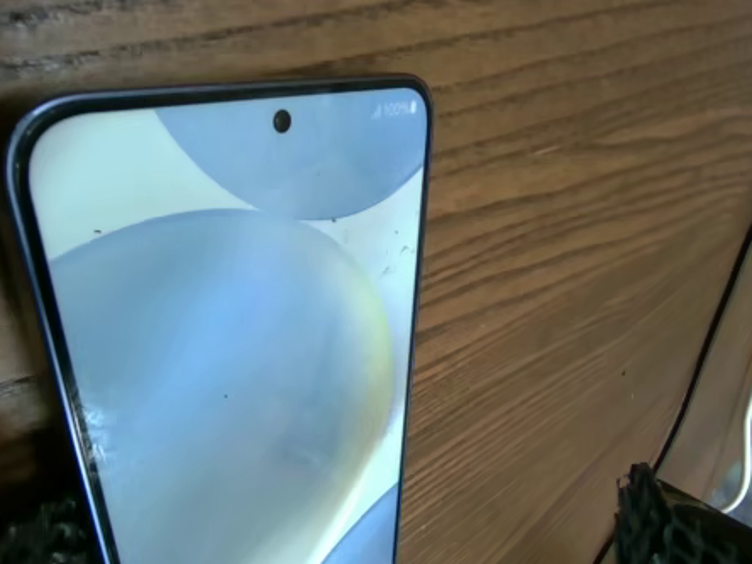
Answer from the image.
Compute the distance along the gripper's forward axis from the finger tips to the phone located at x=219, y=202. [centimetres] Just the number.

1.1

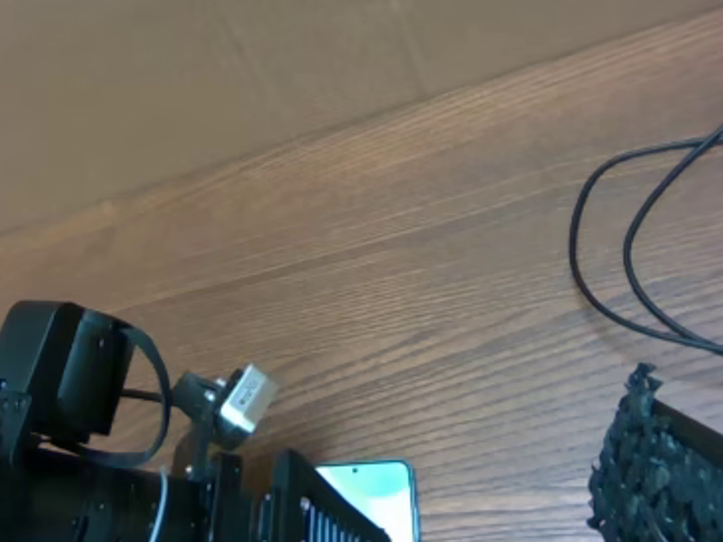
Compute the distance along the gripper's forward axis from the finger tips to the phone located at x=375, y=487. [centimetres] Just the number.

22.7

